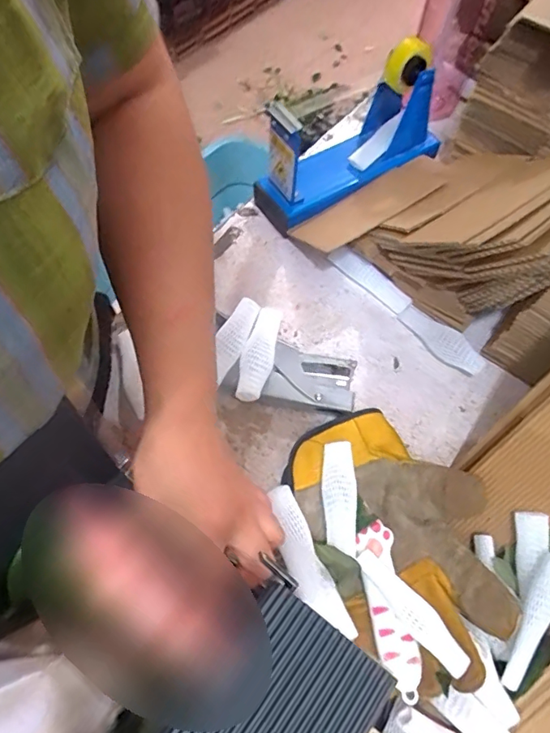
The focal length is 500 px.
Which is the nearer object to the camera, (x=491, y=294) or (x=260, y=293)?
(x=491, y=294)

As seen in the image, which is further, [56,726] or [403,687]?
[403,687]

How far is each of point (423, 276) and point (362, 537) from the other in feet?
0.771

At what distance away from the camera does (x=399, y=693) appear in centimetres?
33.1

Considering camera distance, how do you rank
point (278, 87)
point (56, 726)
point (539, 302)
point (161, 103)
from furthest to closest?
point (278, 87)
point (539, 302)
point (161, 103)
point (56, 726)

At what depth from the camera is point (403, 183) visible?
52.7 centimetres

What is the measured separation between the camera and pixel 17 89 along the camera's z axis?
0.538 feet

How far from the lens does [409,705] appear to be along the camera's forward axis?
32.6 centimetres

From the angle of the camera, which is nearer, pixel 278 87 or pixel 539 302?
pixel 539 302

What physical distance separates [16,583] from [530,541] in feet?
1.144

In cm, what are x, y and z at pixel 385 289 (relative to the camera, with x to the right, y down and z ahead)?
(11.0, -7.6, 50.2)

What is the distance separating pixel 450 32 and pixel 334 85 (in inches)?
67.61

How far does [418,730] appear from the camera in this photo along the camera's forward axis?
322 millimetres

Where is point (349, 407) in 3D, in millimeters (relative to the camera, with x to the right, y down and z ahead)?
(63, 35, 425)

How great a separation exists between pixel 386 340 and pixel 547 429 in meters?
0.172

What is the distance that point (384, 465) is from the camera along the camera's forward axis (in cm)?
40.7

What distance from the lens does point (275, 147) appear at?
472 mm

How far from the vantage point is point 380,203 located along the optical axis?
503 mm

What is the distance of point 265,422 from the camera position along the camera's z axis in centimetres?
44.0

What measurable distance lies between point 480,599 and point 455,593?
0.018 metres

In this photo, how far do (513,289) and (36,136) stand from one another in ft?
1.185

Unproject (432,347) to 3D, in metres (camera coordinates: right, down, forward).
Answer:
(0.152, -0.018, 0.485)

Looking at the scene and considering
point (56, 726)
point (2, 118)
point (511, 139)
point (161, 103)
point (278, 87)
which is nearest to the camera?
point (2, 118)
